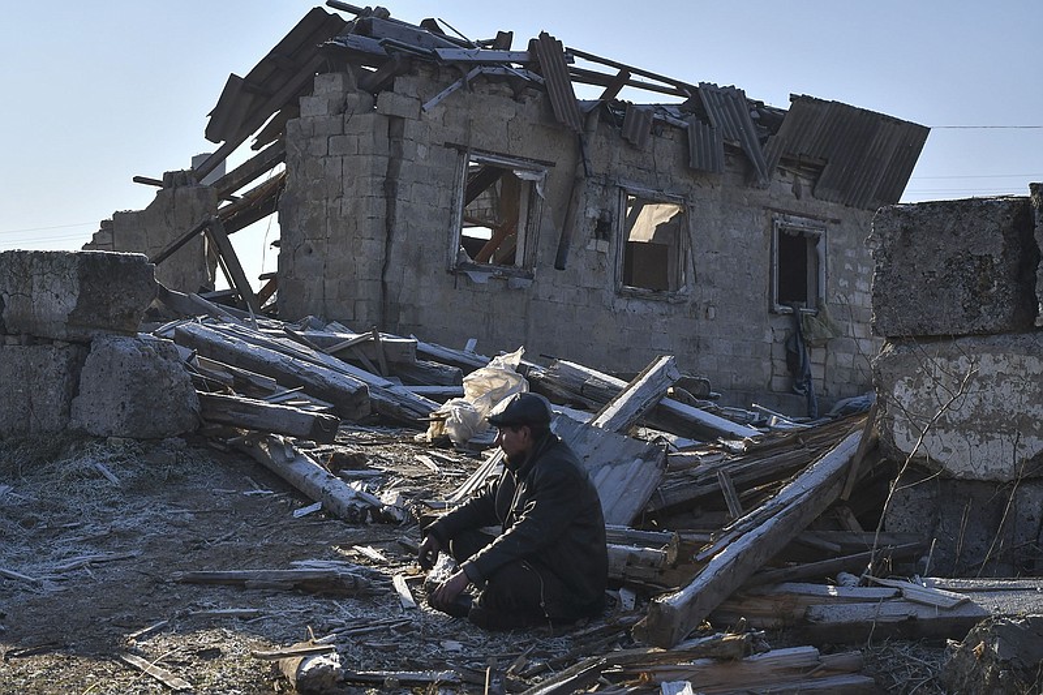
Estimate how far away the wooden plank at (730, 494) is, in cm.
675.8
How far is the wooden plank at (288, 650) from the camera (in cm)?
491.0
